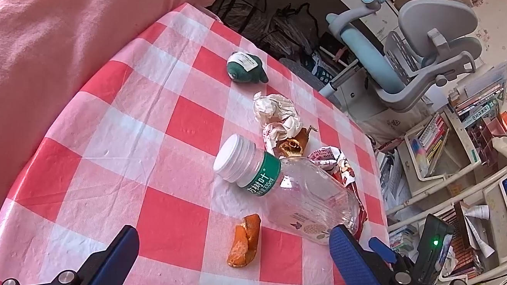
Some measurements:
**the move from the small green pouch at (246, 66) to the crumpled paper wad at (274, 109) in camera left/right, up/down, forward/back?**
0.029 m right, then 0.064 m down, then 0.031 m back.

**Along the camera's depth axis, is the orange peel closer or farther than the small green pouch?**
Closer.

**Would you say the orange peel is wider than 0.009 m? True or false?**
True.

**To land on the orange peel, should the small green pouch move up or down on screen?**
Down.

